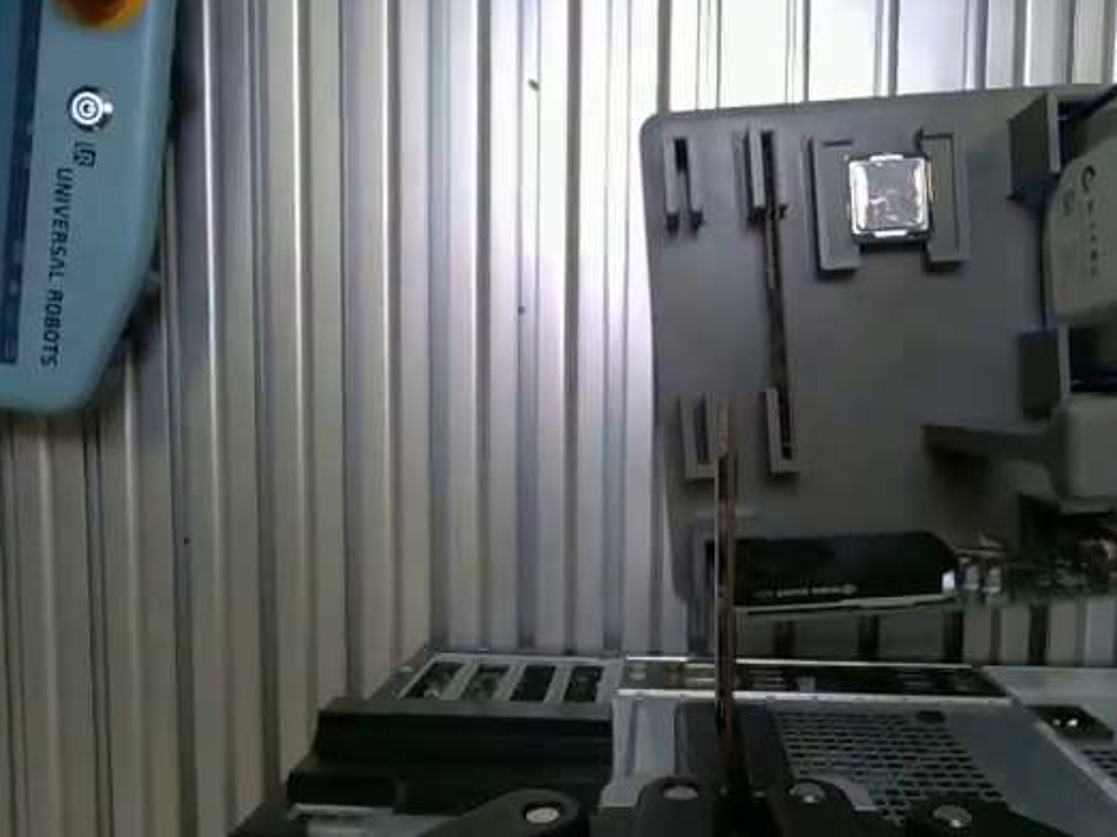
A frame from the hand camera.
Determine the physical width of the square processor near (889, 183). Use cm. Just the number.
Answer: 3.4
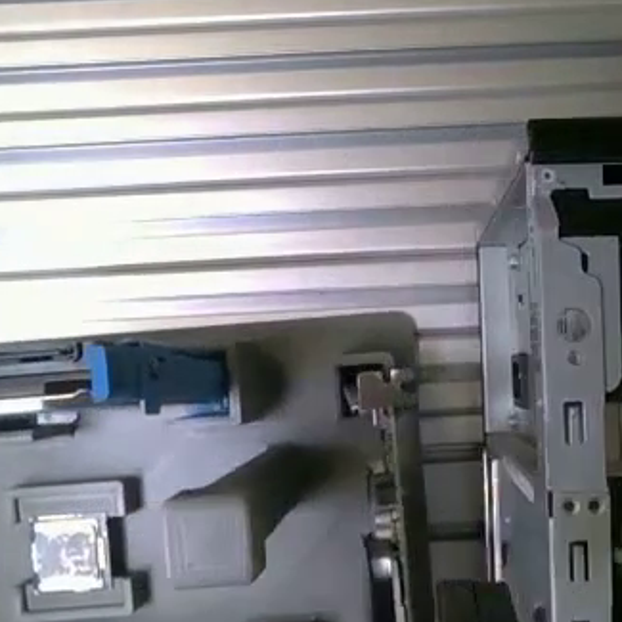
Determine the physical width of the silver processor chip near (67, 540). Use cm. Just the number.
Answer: 3.6
